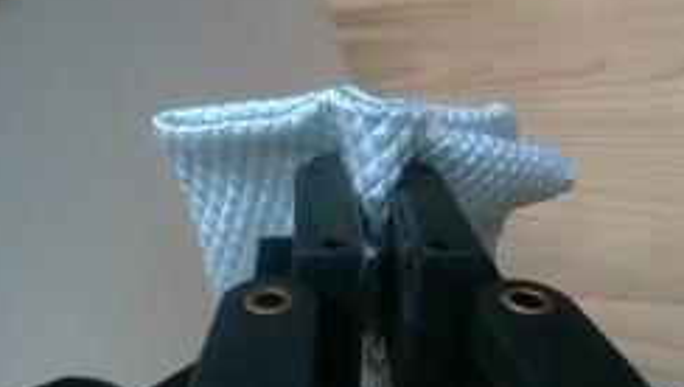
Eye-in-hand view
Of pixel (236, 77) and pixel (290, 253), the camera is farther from pixel (236, 77).
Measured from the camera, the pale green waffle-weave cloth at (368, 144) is 10.1 cm away.
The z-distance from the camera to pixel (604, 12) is 27.9 cm.
